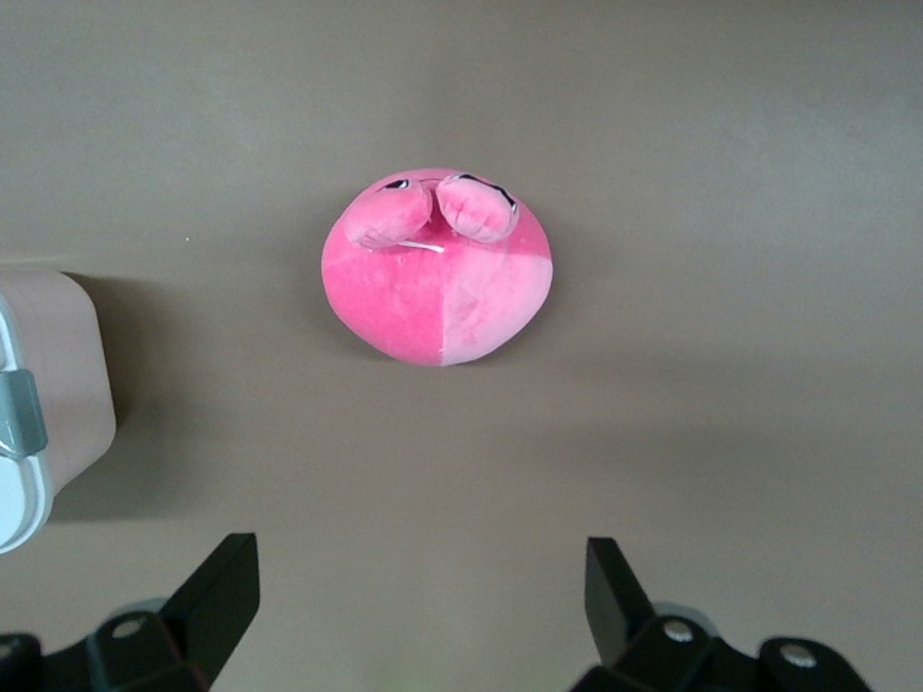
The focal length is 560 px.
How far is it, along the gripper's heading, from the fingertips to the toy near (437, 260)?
Roughly 23.8 centimeters.

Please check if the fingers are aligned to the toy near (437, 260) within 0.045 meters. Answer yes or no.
No.

